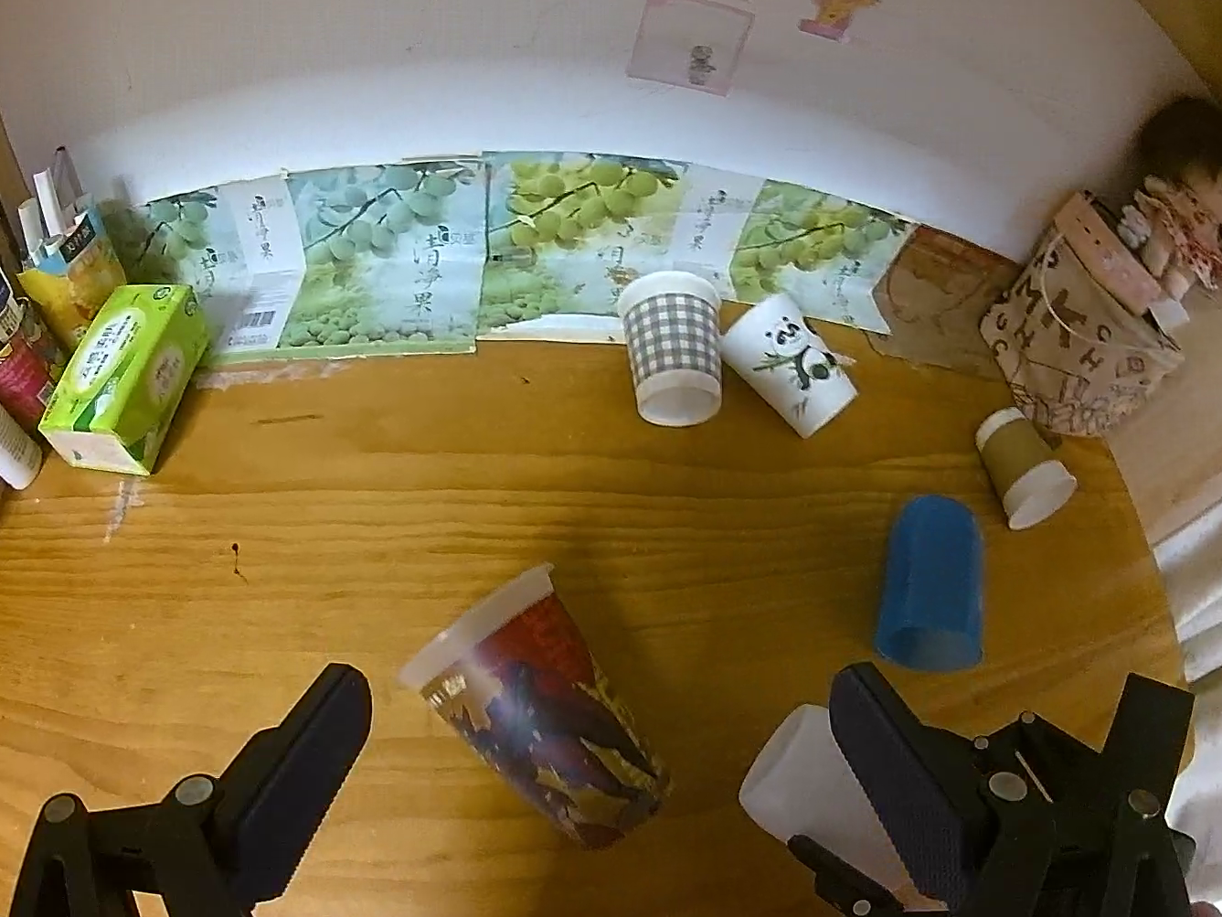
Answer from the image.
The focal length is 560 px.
Estimate, in the real 3D scene, the distance from the red printed cup at [510, 675] to the panda cup at [774, 349].
1) 0.168 m
2) 0.260 m
3) 0.070 m
4) 0.109 m
=> 2
Estimate, in the real 3D scene, the distance from the patterned bag at [1063, 345] to the patterned cup at [673, 333].
1) 0.730 m
2) 0.397 m
3) 0.216 m
4) 1.343 m
=> 2
Width across the patterned cup at [673, 333], please.
1) 0.040 m
2) 0.056 m
3) 0.029 m
4) 0.020 m
=> 2
Is the patterned cup at [673, 333] or the red printed cup at [510, 675] the nearer one?
1) the patterned cup
2) the red printed cup
=> 2
